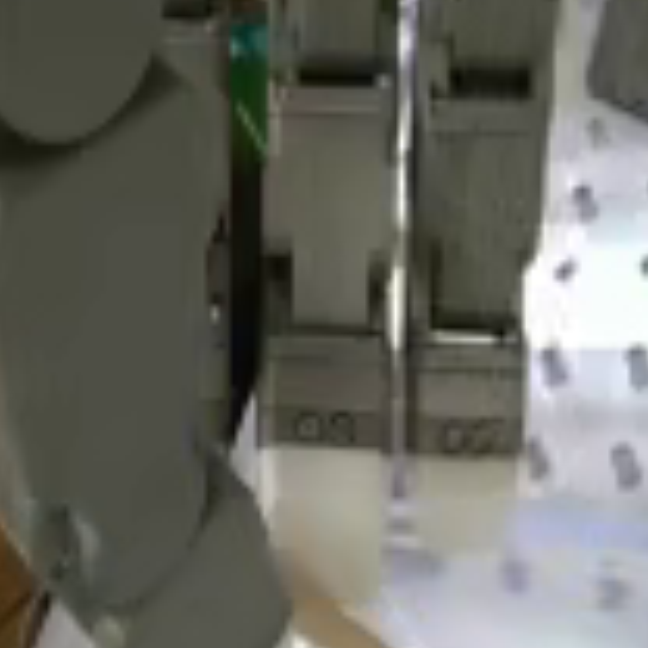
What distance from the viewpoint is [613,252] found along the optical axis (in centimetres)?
26.8

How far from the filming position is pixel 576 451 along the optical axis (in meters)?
0.243

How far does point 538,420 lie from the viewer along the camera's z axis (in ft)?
0.835

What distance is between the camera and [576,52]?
319 millimetres

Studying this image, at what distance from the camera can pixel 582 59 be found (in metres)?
0.316
